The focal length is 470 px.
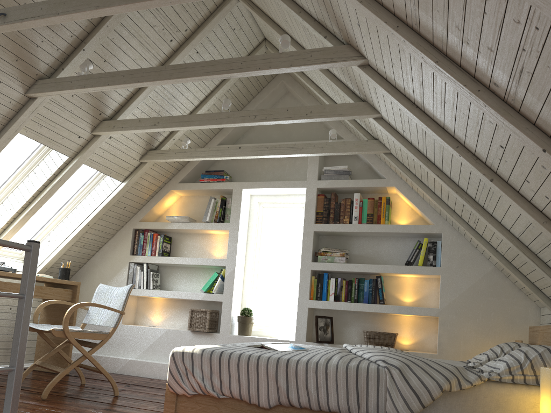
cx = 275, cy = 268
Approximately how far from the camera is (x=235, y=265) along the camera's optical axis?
4235 mm

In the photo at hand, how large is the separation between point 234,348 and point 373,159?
2.28m

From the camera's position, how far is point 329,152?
3.52m

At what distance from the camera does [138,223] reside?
4626 mm

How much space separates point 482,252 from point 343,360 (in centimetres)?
198

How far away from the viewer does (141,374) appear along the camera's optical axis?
4.31 metres

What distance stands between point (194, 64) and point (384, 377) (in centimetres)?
189

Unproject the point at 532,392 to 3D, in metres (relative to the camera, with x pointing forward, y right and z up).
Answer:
(1.79, 0.97, -0.47)

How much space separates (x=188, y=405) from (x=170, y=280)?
8.37 feet

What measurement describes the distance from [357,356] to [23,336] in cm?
162

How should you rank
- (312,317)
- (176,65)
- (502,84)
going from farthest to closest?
1. (312,317)
2. (176,65)
3. (502,84)

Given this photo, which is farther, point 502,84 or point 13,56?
point 13,56

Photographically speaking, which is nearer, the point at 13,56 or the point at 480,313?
the point at 13,56

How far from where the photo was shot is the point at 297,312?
3994 mm

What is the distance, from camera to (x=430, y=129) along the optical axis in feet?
7.09

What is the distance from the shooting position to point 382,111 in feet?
8.95

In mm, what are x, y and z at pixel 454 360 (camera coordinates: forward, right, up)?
(3555, 1348, -692)

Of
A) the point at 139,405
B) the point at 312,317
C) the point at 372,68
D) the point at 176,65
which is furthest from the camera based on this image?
the point at 312,317

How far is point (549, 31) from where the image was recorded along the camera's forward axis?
1088 mm

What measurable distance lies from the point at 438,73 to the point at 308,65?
0.88 meters

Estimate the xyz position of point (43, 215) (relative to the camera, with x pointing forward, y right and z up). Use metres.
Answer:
(4.24, -2.08, 0.47)

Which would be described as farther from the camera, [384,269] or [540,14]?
[384,269]

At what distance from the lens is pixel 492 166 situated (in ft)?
6.65
